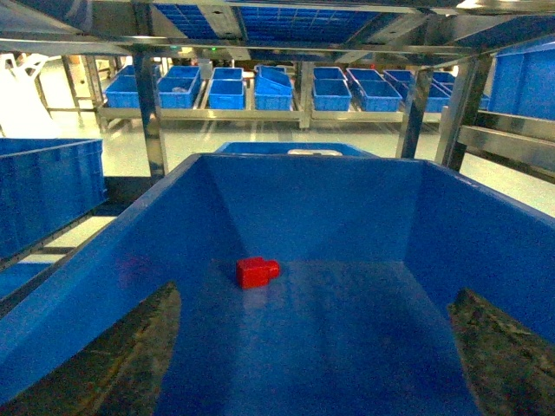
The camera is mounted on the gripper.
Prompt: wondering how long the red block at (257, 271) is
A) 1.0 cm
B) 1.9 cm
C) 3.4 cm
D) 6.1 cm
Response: D

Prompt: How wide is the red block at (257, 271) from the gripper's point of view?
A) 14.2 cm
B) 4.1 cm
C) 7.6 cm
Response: B

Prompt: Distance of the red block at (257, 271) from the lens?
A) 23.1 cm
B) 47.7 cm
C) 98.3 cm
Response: B

